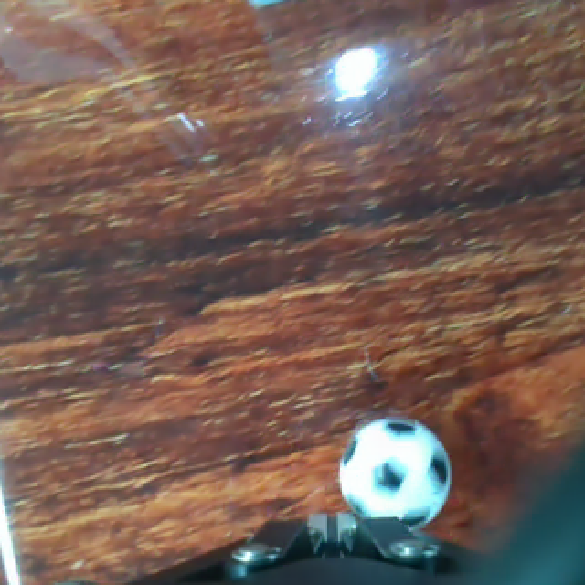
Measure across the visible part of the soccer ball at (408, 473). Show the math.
True size ≈ 3.6 cm
Edges: (343, 459), (450, 482)
Apparent size = √((450 - 343)² + (482 - 459)²) = 109 px
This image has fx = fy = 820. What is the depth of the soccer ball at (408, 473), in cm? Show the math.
Depth = focal length × true size / apparent size = 820 × 3.6 / 109 = 27.1 cm
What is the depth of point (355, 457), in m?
0.274
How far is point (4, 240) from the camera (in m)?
0.293
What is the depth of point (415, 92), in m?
0.294
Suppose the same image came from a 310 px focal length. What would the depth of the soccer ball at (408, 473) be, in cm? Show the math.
Depth = focal length × true size / apparent size = 310 × 3.6 / 109 = 10.2 cm
